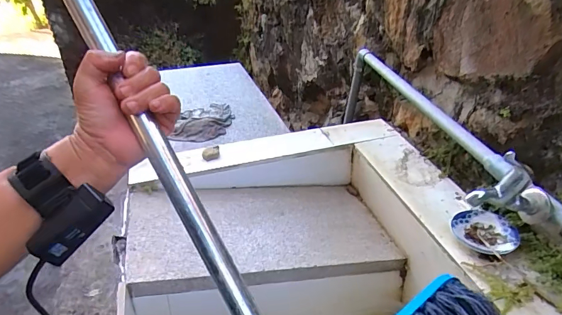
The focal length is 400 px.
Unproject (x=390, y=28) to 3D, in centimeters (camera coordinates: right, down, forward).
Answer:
(26.7, -31.4, 97.2)

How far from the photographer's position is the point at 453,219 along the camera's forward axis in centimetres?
66.1

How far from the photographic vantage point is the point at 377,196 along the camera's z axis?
2.850 feet

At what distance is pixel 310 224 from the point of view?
0.818m

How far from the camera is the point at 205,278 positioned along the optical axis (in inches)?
25.60

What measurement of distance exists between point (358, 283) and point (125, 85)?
58.9cm

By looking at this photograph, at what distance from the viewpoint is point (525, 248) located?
2.015 ft

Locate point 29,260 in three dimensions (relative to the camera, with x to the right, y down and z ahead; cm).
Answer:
(-99.9, 40.9, 159.1)

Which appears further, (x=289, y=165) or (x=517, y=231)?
(x=289, y=165)

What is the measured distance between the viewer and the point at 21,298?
60.86 inches

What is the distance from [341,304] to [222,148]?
0.420 m

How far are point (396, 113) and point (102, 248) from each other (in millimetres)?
718

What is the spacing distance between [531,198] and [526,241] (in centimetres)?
12.1

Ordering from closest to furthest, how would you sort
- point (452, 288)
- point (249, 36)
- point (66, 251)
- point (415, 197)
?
point (66, 251), point (452, 288), point (415, 197), point (249, 36)

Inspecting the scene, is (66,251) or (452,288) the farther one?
(452,288)

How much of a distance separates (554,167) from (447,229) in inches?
6.97

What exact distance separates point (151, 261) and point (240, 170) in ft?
0.932

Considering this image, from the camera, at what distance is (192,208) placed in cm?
36.8

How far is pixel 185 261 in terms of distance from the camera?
2.191ft

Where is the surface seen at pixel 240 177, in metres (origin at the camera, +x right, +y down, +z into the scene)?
(-0.089, 0.044, 0.883)

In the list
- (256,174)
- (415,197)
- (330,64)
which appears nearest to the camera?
(415,197)

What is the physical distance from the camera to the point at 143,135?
15.02 inches

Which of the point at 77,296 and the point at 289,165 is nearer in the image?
the point at 77,296
